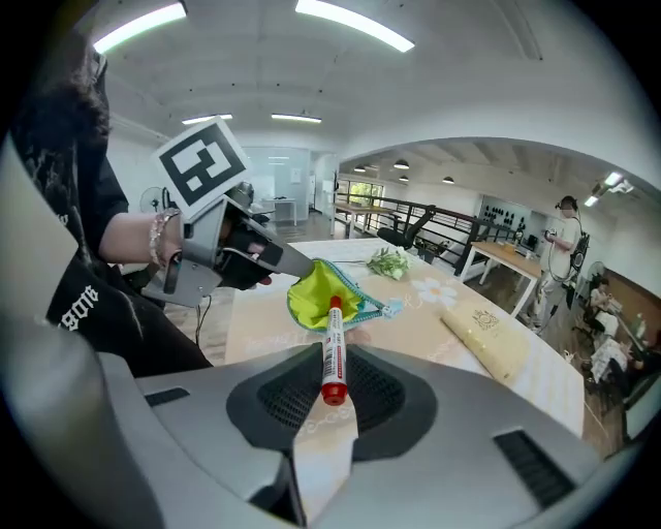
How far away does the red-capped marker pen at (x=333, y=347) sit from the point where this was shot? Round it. 11 cm
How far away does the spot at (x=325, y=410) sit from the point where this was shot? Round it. 18 cm
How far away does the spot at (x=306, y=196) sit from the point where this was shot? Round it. 505 cm
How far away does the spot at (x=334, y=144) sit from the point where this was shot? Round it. 451 cm
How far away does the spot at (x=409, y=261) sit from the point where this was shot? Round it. 53 cm
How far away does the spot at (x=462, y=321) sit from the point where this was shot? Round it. 30 cm
